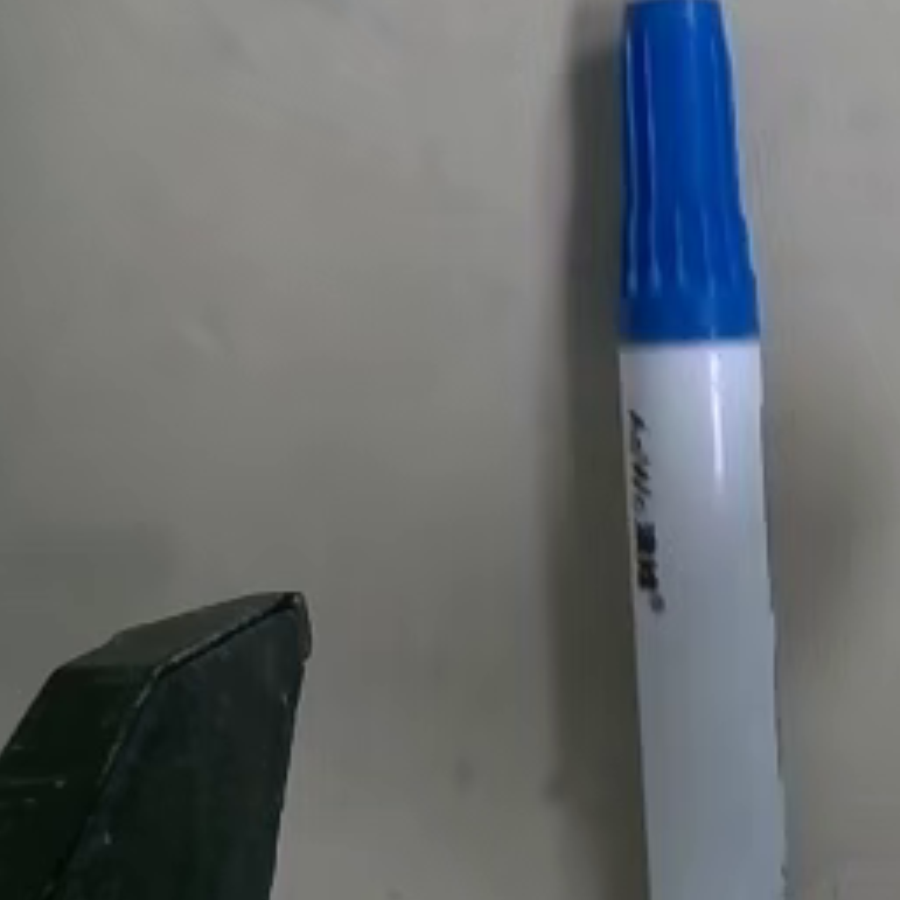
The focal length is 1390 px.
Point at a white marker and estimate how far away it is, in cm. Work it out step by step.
Pixel: (684, 246)
Endpoints: (639, 651), (772, 644)
Size in pixels = sqrt((772 - 639)^2 + (651 - 644)^2) = 133 px
Actual size ≈ 1.3 cm
Depth = focal length * actual size / size in pixels = 1390 * 1.3 / 133 = 13.6 cm
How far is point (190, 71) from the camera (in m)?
0.134
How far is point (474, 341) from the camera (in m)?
0.141
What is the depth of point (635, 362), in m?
0.129
